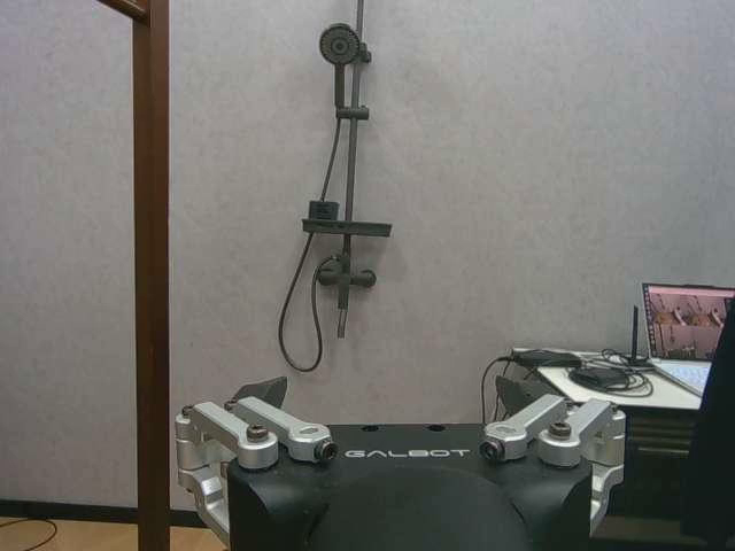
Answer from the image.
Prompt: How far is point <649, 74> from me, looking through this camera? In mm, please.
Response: About 1384 mm from the camera.

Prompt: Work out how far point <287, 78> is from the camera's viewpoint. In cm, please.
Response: About 140.3 cm from the camera.

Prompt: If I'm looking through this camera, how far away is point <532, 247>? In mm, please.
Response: The depth is 1436 mm.

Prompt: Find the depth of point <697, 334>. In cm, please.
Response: 124.4 cm, roughly.

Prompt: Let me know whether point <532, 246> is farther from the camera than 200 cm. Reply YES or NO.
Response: NO

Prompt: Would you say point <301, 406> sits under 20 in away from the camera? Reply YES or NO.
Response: NO

